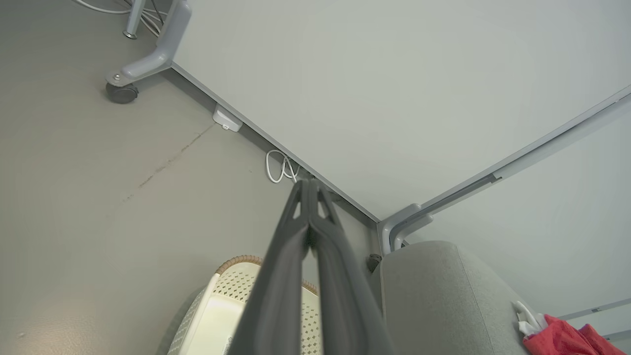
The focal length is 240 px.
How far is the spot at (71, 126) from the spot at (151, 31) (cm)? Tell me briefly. 53.3 centimeters or so.
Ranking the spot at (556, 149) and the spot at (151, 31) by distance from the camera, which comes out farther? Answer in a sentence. It's the spot at (151, 31).
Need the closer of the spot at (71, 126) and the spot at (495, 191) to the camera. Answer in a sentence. The spot at (71, 126) is nearer.
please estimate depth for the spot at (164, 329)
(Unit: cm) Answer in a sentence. It's roughly 40.2 centimeters from the lens.
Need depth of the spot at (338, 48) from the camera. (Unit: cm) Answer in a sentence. The spot at (338, 48) sits about 61.6 centimeters away.
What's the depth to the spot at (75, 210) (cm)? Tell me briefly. Somewhere near 41.2 centimeters.
